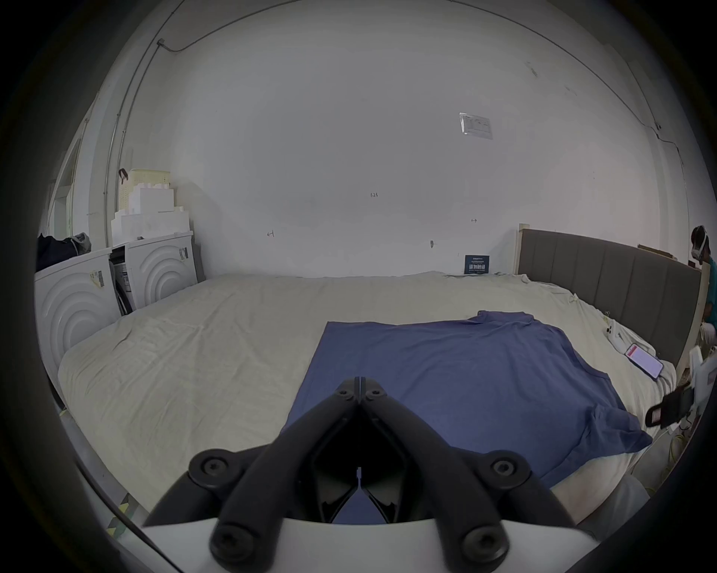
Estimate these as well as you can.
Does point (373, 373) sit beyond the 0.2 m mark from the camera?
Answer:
yes
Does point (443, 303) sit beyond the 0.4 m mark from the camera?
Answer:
yes
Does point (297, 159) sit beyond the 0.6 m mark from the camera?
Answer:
yes
